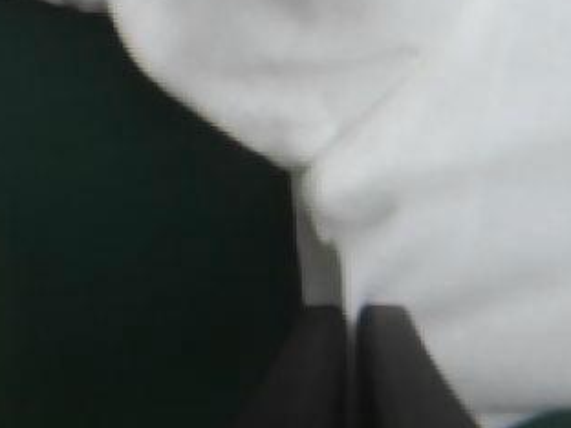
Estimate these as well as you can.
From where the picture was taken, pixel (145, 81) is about 15.0 centimeters away.
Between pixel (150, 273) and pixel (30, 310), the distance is 2.0 centimeters.
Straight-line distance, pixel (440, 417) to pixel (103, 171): 8.2 centimeters.
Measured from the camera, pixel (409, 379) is 9.6 centimeters away.
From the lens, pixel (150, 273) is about 15.6 centimeters away.
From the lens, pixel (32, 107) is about 14.9 centimeters away.
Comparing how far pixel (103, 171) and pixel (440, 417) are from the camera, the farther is pixel (103, 171).
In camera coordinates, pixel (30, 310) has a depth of 15.5 centimeters.
